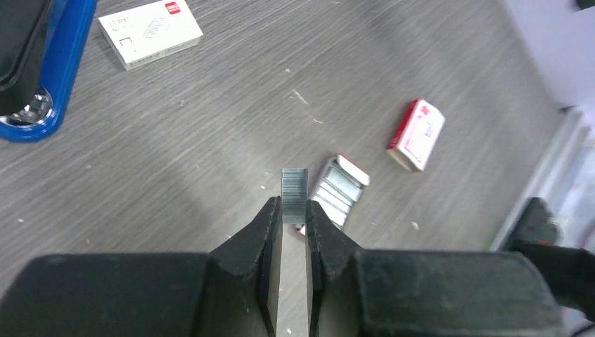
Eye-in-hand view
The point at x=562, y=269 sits 30.5 cm from the camera.
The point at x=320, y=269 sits 6.8 cm from the camera.
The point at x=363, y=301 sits 3.5 cm from the camera.
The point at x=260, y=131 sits 24.2 cm from the camera.
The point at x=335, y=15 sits 29.0 cm from the camera.
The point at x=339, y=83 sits 28.3 cm from the camera.
